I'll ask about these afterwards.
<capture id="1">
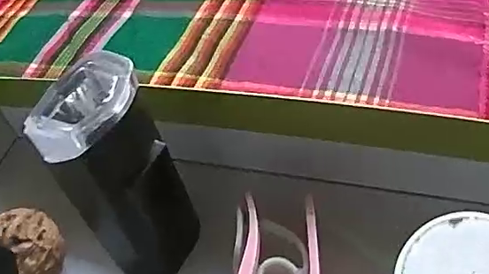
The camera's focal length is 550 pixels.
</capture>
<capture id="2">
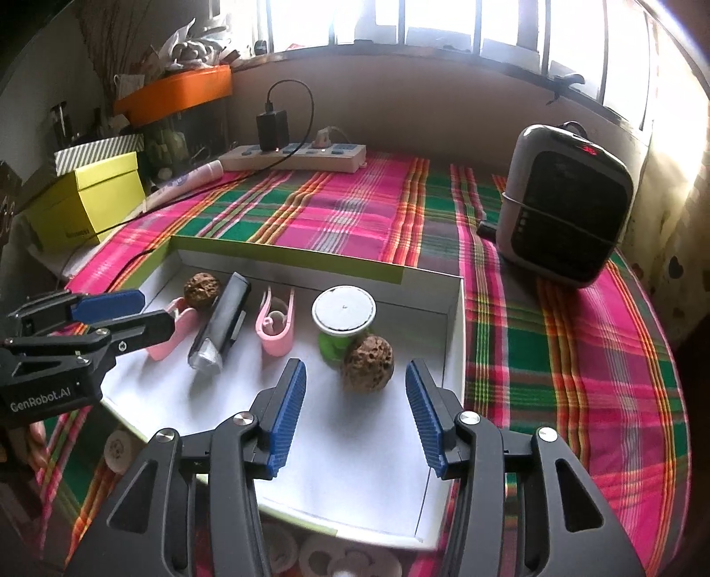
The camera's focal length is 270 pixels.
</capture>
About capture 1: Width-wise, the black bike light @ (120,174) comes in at 27 mm.
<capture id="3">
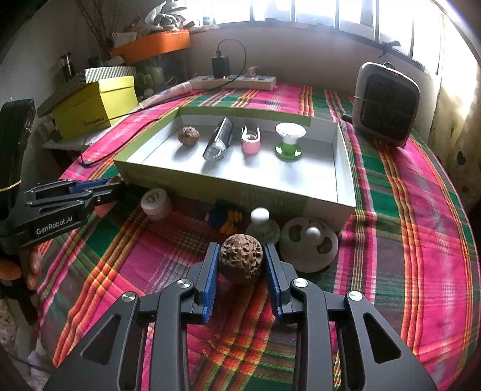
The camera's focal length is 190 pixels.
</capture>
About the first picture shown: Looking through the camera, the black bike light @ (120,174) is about 123 mm away.
